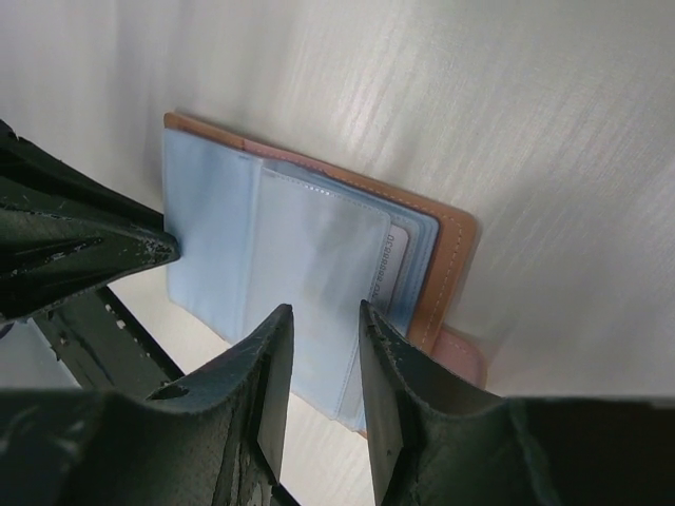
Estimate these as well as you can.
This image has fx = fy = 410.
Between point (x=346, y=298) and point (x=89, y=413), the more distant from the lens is point (x=346, y=298).
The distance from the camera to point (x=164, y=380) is 27.6 centimetres.
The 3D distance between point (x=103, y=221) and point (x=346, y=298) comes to 11.6 centimetres.
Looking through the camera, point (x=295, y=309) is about 17.2 centimetres away.
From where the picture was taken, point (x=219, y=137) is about 18.3 centimetres away.
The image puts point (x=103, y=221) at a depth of 18.3 centimetres.
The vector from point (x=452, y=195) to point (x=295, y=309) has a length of 8.0 centimetres.
